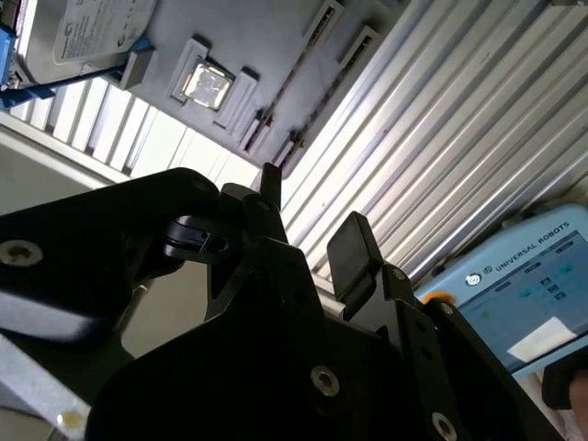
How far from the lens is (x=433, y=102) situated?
1.089 feet

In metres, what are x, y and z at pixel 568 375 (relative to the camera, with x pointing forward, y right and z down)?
(0.704, 0.538, 0.304)

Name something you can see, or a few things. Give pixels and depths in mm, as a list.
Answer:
- teach pendant (524, 285): 401 mm

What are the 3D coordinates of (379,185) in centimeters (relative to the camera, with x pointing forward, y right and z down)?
(37.6, 9.0, -3.6)

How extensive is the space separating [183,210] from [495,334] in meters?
0.468

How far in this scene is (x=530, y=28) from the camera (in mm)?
299

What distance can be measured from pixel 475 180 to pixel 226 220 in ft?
1.108

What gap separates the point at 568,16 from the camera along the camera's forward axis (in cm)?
29.4

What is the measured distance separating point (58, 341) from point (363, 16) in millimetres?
311

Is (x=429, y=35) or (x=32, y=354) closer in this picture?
(x=32, y=354)

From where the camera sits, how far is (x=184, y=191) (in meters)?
0.099

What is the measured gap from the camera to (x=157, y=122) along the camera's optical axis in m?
0.347

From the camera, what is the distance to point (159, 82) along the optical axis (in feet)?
1.054

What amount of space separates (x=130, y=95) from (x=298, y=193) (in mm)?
186

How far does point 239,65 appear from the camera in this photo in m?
0.313

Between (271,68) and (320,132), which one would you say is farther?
(320,132)

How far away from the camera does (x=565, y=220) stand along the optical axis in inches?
13.86

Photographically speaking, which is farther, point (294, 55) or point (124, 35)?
point (294, 55)
